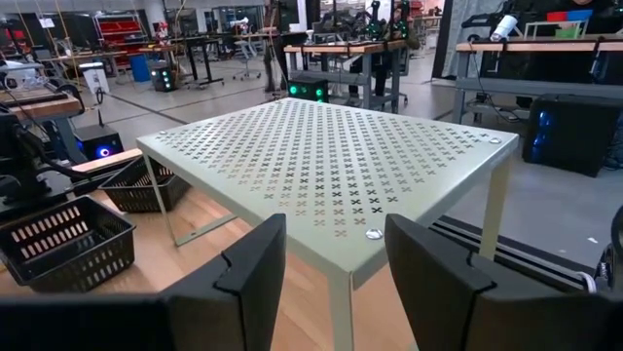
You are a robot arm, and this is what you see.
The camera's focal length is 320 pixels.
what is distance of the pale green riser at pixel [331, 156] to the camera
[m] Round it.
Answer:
about 0.3 m
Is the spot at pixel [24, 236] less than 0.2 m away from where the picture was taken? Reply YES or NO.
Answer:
NO
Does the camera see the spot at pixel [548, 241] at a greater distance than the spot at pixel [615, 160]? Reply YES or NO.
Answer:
NO
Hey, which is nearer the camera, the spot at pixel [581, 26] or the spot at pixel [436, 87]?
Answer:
the spot at pixel [581, 26]
